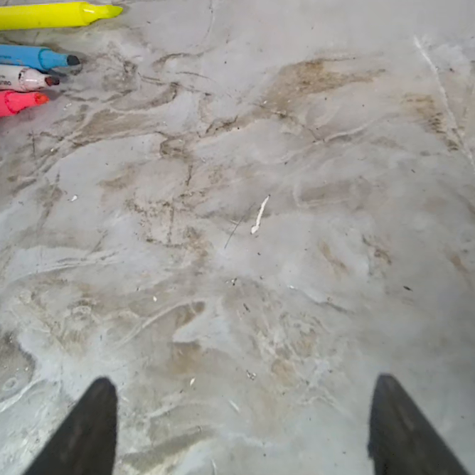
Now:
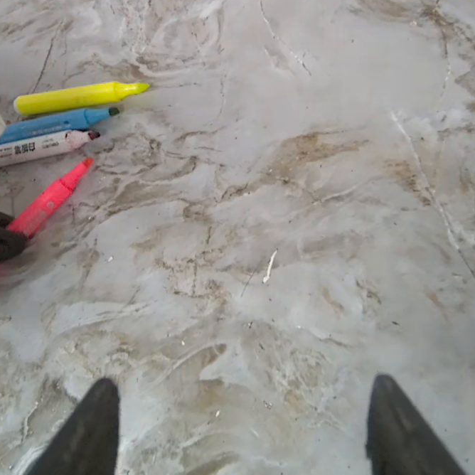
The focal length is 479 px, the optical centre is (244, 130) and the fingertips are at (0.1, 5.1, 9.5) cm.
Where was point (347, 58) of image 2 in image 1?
out of view
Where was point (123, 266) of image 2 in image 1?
[88, 207]
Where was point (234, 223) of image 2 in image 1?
[220, 163]
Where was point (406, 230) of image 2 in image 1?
[426, 178]
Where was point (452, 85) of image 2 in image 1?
out of view
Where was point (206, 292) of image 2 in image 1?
[184, 241]
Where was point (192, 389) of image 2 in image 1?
[164, 352]
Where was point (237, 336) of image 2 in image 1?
[218, 294]
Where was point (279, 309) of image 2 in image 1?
[268, 265]
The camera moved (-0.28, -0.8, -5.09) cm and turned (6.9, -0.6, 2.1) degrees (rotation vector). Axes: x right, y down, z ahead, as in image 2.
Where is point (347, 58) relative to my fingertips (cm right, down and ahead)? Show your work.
Same point in image 1: out of view, so can't triangulate
Depth by eye ~ 33.3 cm
Right of the camera ~ 7.2 cm
Down from the camera ~ -4.6 cm
From the fingertips = (right, down, depth) - fingertips = (7.2, -4.6, 33.3) - (0.1, 5.1, 9.5) = (7.1, -9.7, 23.8) cm
Between the fingers? no
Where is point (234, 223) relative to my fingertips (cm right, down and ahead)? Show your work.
Same point in image 1: (220, 163)
Lens distortion: small
With the camera's turn undone = (220, 163) rotated by (-6.9, 0.6, -2.1) degrees = (227, 222)
Disparity in x = 227 - 234 = -7 px, too small to triangulate
Depth by eye ~ 30.2 cm
Right of the camera ~ -0.6 cm
Down from the camera ~ 5.5 cm
From the fingertips = (right, down, depth) - fingertips = (-0.6, 5.5, 30.2) - (0.1, 5.1, 9.5) = (-0.7, 0.4, 20.7) cm
Between the fingers? no
